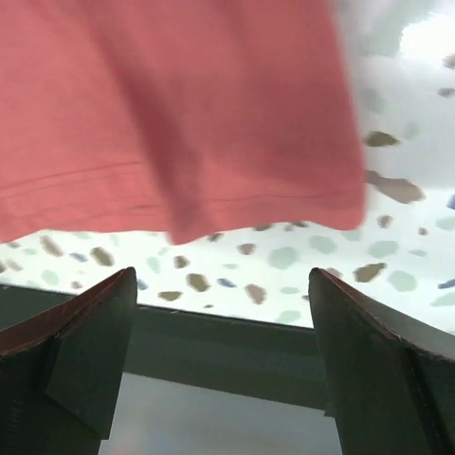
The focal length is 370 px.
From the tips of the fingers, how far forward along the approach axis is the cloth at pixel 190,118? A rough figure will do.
about 7 centimetres
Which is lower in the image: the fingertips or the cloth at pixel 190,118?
the fingertips
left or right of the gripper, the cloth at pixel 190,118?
left
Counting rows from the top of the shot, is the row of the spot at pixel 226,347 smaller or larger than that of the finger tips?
larger
